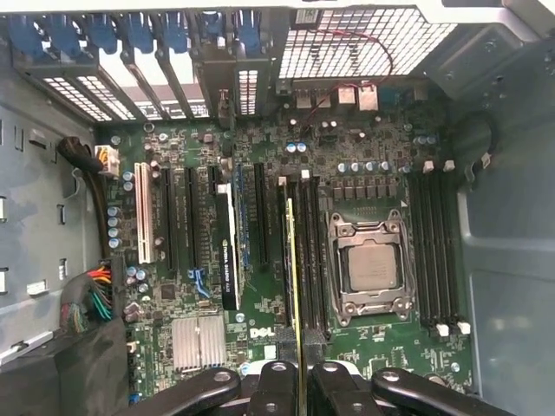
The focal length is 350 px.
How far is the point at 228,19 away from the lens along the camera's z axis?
19.6cm

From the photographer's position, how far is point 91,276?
0.25 m

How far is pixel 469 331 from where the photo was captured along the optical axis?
304 mm

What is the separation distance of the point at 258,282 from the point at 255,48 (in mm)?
192

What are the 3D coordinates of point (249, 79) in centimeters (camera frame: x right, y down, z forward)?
(-1.8, -9.1, 23.4)

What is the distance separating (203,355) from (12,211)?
0.592 feet

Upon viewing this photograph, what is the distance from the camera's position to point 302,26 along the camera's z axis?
7.53 inches

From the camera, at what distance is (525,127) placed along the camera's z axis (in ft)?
0.81

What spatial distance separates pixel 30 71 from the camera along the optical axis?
0.20 m

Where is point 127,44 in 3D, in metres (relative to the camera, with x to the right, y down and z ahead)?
(-0.085, -0.097, 0.196)

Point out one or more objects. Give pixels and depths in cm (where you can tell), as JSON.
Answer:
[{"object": "socket", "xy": [373, 263], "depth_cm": 31.1}, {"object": "ram", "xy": [294, 260]}]

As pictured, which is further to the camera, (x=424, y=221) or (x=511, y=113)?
(x=424, y=221)

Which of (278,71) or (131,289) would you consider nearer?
(278,71)

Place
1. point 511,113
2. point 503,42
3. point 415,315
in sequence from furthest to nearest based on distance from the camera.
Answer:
point 415,315, point 511,113, point 503,42

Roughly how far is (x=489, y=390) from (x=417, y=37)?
0.990 feet

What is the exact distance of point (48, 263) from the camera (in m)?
0.22

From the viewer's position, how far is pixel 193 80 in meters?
0.23

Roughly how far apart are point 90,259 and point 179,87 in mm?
156
